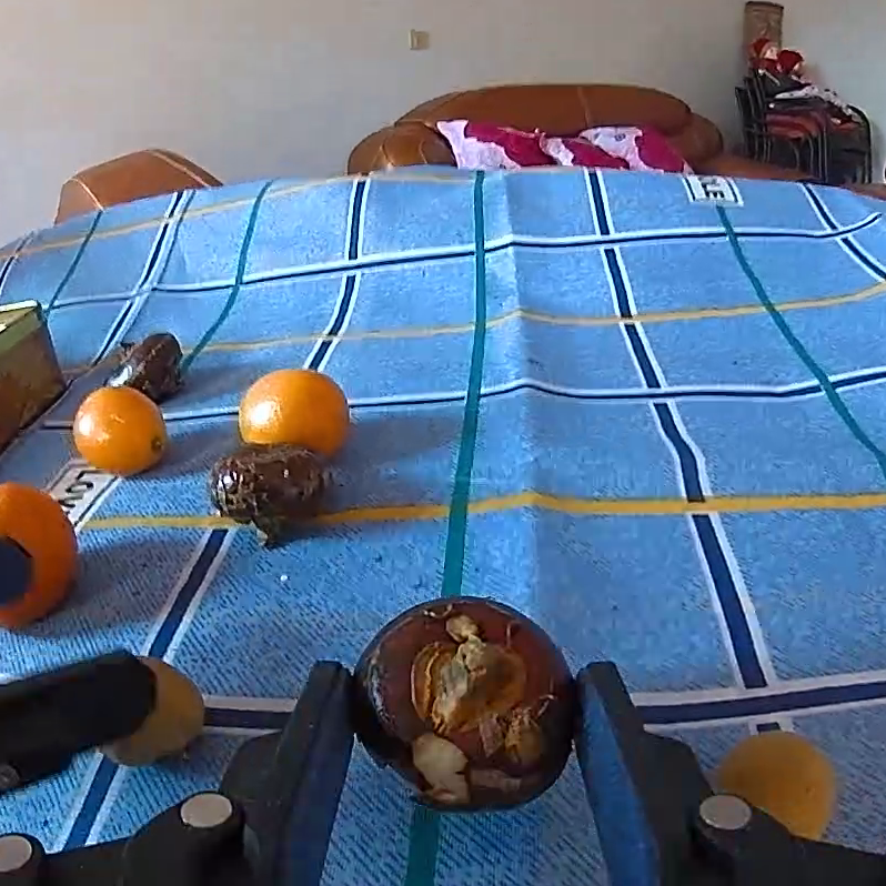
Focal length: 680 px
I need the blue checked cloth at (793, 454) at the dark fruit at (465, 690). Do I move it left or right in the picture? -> left
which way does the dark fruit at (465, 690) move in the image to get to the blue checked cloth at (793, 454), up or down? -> up
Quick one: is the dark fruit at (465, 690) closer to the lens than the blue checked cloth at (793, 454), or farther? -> closer
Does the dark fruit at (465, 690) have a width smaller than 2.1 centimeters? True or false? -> false
